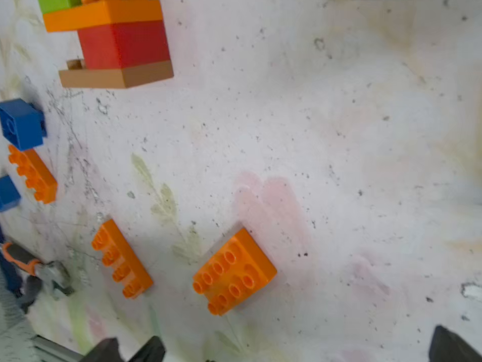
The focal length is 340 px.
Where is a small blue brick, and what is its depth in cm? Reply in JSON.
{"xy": [21, 120], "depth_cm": 28.9}
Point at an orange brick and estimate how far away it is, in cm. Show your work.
Pixel: (237, 272)
Edges: (215, 254), (248, 297)
Apparent size = √((248 - 215)² + (297 - 254)²) = 54 px
Physical size ≈ 3.1 cm
Depth = focal length · physical size / apparent size = 340 · 3.1 / 54 = 19.5 cm
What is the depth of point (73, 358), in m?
0.516
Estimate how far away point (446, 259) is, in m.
0.138
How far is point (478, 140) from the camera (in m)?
0.118
